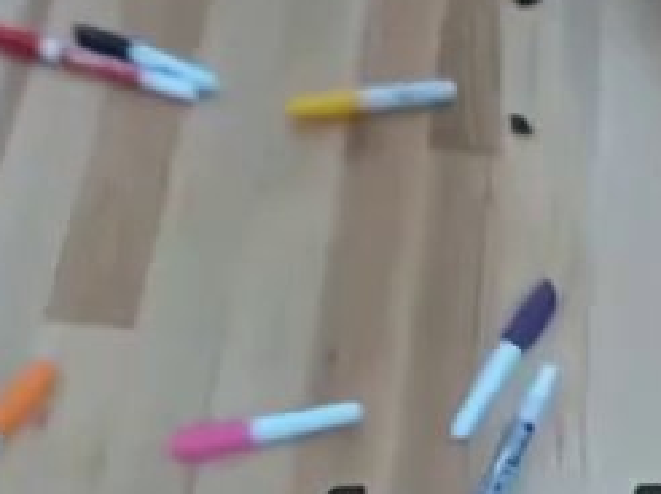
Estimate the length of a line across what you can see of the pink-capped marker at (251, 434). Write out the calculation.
Actual size ≈ 8.7 cm
Edge pixels: (170, 446), (362, 418)
Apparent size = sqrt((362 - 170)^2 + (446 - 418)^2) = 194 px
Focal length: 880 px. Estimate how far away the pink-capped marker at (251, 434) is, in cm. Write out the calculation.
Distance = focal length * actual size / apparent size = 880 * 8.7 / 194 = 39.5 cm
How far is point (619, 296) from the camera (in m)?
0.426
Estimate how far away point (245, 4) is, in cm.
49.0
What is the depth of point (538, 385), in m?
0.405
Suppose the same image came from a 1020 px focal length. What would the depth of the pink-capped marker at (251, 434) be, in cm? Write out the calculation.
Distance = focal length * actual size / apparent size = 1020 * 8.7 / 194 = 45.7 cm
